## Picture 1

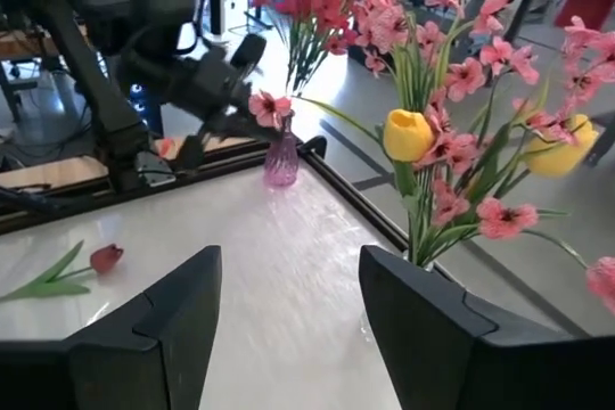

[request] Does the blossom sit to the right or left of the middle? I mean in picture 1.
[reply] right
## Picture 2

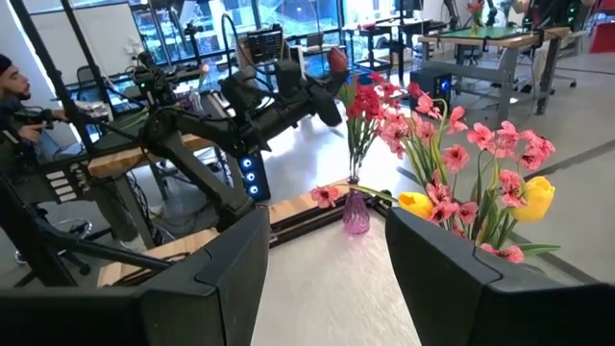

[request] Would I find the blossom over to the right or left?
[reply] right
